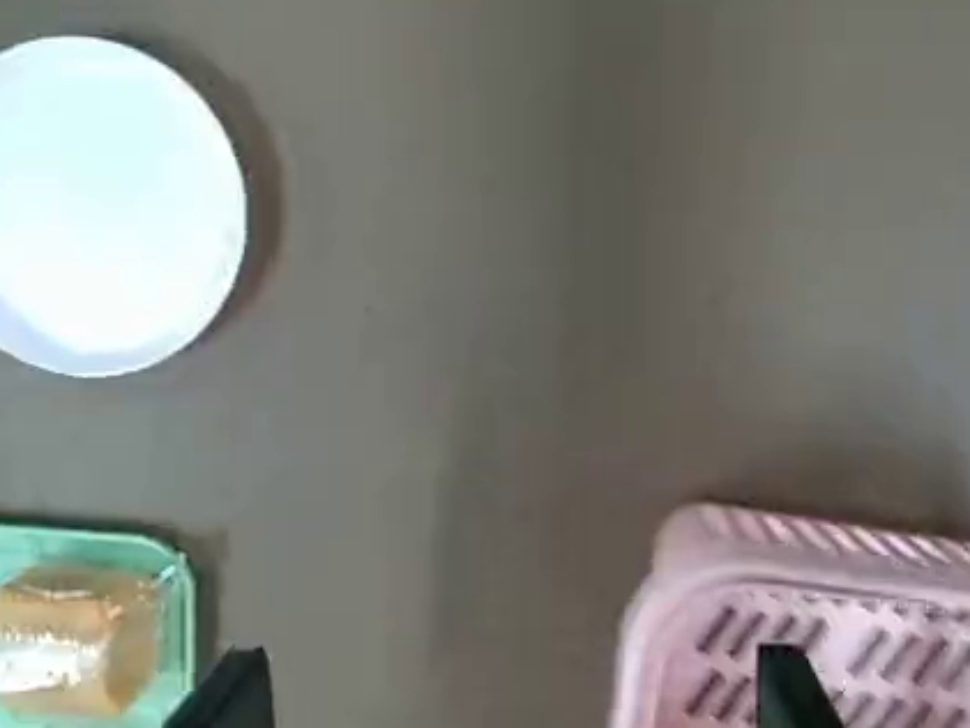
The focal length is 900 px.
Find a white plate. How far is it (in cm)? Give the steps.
Pixel: (77, 173)
Edge pixels: (81, 38), (81, 376)
Span in the image = 376 − 38 = 338 px
Physical span ≈ 18.6 cm
Distance from the camera = focal length × physical span / span in the image = 900 × 18.6 / 338 = 49.5 cm
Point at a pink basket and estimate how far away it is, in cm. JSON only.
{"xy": [968, 653], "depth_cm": 52.3}
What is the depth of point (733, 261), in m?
0.495
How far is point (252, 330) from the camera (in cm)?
51.1
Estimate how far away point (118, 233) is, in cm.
50.1
